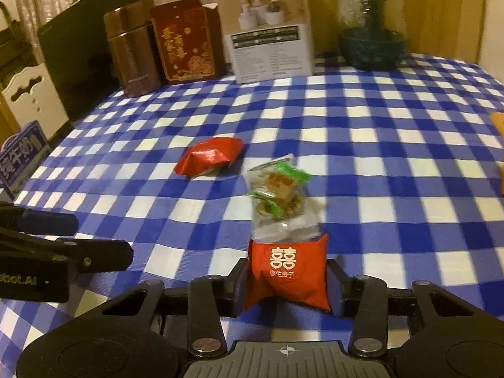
- Which lies at a shorter distance from the camera: the red foil packet located at <211, 156> or the small red snack packet located at <287, 272>?
= small red snack packet
- Please determine how far apart the red foil packet located at <211, 156> and the small red snack packet located at <287, 272> are. (in cm) Round it. Digits only.
= 17
- Looking at this picture, how long is the red foil packet located at <211, 156> in cm? Round it. Digits only.
= 8
